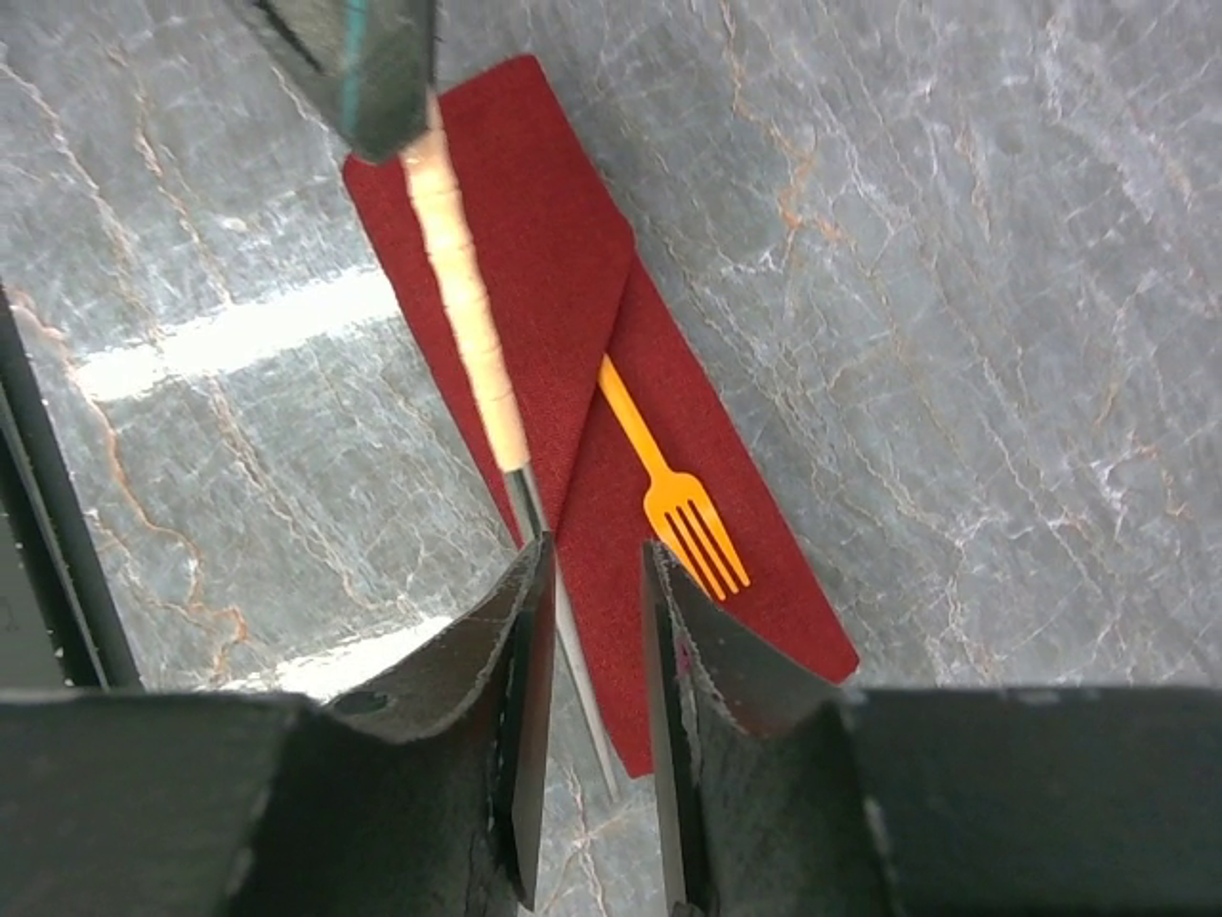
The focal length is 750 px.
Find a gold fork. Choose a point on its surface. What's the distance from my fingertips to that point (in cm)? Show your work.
Where the fingertips would meet: pixel (597, 565), depth ≈ 14.9 cm
Gold fork: pixel (680, 511), depth ≈ 27.5 cm
Forward = object depth − fingertip depth = 27.5 − 14.9 = 12.6 cm
Right of the fingertips ≈ 2.9 cm
Down from the fingertips ≈ -0.2 cm
Distance = √(forward² + right² + down²) = √(12.6² + 2.9² + (-0.2)²) = 12.9 cm
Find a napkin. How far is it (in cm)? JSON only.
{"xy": [569, 287], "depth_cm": 26.5}
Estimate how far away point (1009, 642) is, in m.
0.319
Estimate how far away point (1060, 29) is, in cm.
32.0
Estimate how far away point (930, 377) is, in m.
0.314
